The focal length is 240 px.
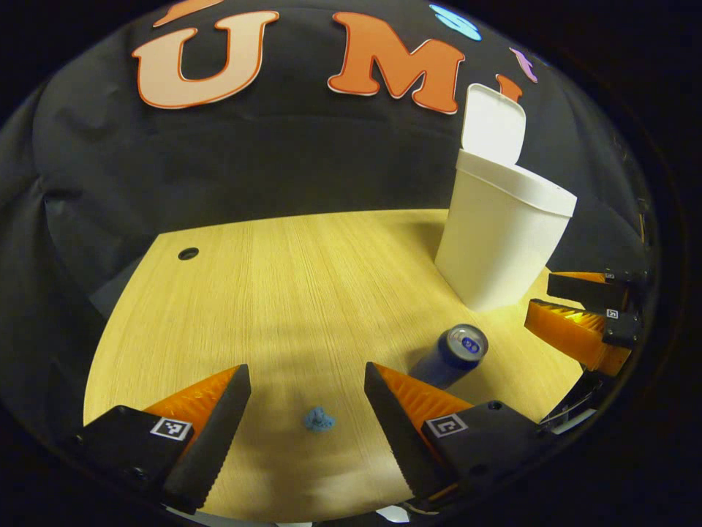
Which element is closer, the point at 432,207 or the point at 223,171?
the point at 223,171

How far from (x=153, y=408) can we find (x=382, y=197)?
0.63 m

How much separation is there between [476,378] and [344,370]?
0.17 m

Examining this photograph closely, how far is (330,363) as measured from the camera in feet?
0.81

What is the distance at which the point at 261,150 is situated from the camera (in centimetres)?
41.6

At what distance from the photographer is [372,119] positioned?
437 millimetres

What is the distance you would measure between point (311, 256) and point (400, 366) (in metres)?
0.27

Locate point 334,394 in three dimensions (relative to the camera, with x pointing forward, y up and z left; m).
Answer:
(0.212, -0.156, 0.011)

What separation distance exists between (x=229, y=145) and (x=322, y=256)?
33.1 cm

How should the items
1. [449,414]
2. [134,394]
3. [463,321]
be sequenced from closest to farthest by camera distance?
[449,414] → [134,394] → [463,321]

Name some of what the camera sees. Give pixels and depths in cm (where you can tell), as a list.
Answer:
- white bin [502,238]: 26.1 cm
- small blue crumpled paper [318,419]: 18.1 cm
- blue pop can [452,355]
- wooden table [291,293]: 34.1 cm

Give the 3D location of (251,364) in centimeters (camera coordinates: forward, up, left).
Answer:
(22.6, -13.2, 10.8)

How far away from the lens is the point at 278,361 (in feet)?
0.78

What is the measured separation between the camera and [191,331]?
24.6cm

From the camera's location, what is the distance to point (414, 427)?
0.07 m

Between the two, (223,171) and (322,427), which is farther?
(223,171)

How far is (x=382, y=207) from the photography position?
0.61 meters

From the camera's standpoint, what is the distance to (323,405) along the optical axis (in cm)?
19.9
